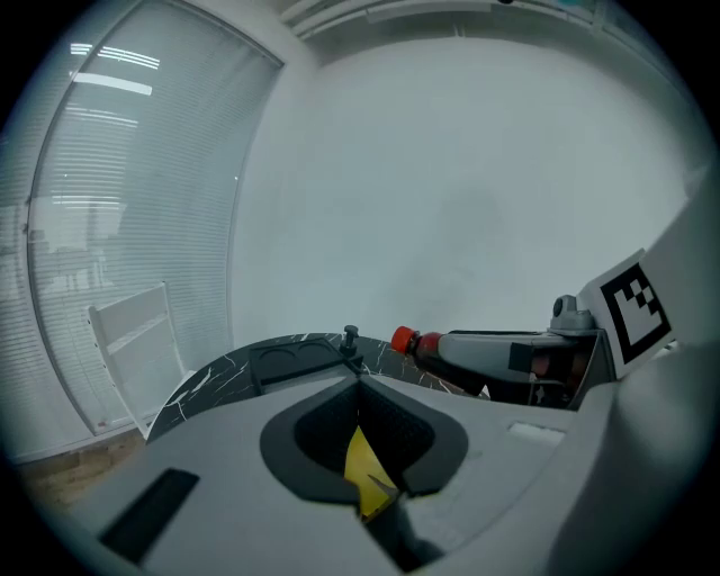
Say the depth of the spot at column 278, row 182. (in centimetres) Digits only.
92.9

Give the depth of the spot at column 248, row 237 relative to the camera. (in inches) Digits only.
38.1

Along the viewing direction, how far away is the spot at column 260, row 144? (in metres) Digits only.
0.800

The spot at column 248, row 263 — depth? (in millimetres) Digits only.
1013

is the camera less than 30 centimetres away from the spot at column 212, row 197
nope

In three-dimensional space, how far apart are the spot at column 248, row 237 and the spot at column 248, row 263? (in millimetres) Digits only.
172

